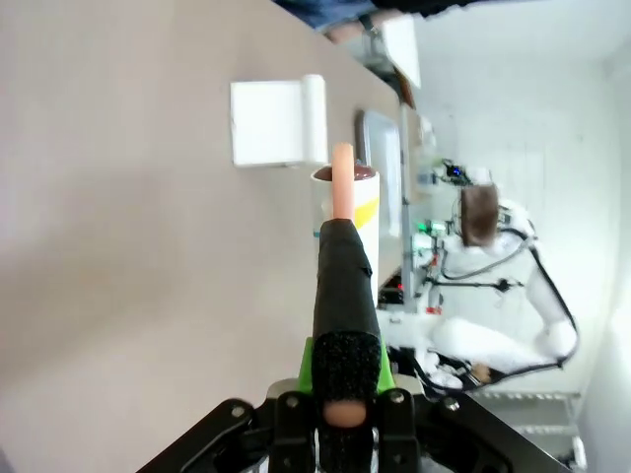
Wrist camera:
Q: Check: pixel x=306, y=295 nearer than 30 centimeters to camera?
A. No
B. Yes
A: A
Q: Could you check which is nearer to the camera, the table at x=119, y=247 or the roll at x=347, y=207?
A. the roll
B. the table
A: A
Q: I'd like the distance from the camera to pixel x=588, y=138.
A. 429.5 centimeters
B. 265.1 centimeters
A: B
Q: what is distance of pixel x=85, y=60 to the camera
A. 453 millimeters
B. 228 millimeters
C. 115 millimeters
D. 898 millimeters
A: B
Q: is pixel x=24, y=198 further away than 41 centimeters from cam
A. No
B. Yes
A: A
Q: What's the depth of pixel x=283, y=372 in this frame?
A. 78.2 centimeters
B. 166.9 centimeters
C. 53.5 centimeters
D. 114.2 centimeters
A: C
